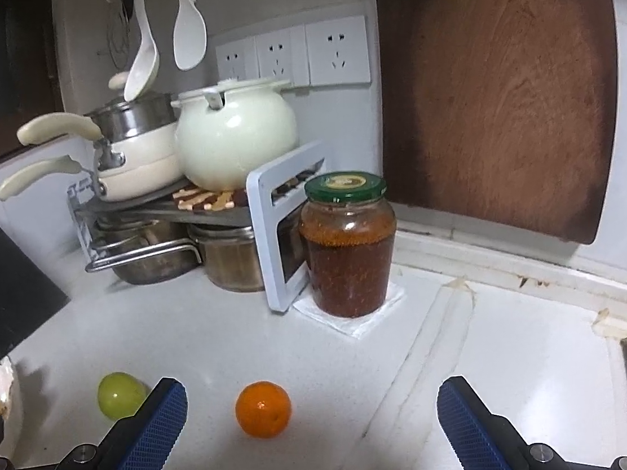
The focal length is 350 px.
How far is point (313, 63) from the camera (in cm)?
38.9
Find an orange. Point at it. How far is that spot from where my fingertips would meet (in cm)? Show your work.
Where the fingertips would meet: pixel (313, 379), depth ≈ 12.9 cm
Orange: pixel (263, 408), depth ≈ 25.0 cm
Forward = object depth − fingertip depth = 25.0 − 12.9 = 12.1 cm
Right of the fingertips ≈ -3.7 cm
Down from the fingertips ≈ 5.9 cm
Distance = √(forward² + right² + down²) = √(12.1² + (-3.7)² + 5.9²) = 14.0 cm
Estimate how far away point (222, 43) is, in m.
0.434
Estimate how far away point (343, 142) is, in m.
0.439
